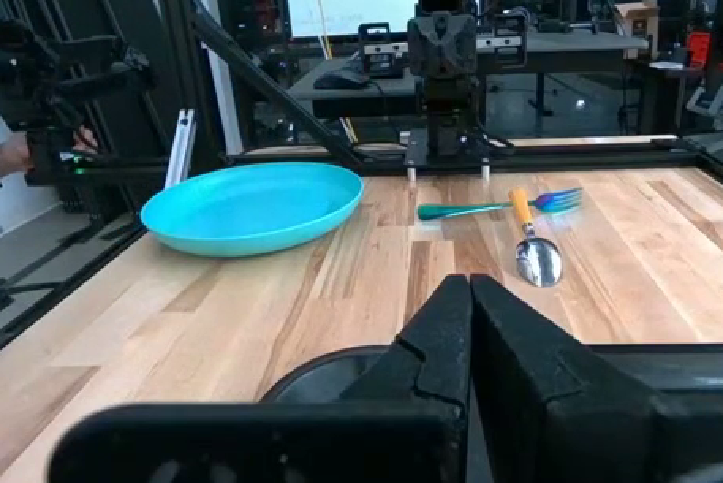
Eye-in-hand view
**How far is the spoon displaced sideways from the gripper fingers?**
3.8 inches to the right.

